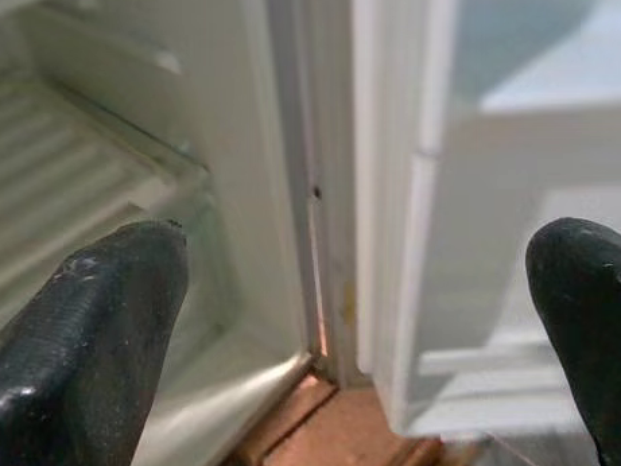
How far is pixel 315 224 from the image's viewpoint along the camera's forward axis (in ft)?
1.344

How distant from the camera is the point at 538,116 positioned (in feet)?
0.781

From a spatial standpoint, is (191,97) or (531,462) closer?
(191,97)

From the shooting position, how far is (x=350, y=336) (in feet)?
1.668

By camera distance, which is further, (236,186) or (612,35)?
(236,186)

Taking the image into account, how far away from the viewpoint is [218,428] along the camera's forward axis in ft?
1.760

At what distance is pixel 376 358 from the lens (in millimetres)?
473

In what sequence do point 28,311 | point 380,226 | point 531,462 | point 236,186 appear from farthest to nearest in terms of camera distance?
point 531,462, point 236,186, point 380,226, point 28,311

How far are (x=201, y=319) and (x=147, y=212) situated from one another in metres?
0.178

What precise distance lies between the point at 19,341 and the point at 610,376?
0.251 feet

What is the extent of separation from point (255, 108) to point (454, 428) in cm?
31.6

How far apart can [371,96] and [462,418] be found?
1.030 ft

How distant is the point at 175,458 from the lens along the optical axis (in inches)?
20.35

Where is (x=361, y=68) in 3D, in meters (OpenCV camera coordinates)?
(0.025, -0.083, 0.270)

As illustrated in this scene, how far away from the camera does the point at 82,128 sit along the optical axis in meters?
0.473

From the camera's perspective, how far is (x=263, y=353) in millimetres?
586

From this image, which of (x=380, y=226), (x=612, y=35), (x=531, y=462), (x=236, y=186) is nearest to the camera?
(x=612, y=35)

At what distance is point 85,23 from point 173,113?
0.104 meters

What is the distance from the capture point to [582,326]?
0.083 m

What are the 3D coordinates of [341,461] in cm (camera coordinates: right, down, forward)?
(3.1, 23.2, 56.1)

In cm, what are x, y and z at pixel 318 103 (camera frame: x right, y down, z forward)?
(0.5, -7.8, 32.3)

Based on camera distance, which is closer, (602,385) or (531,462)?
(602,385)

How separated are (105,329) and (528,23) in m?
0.254
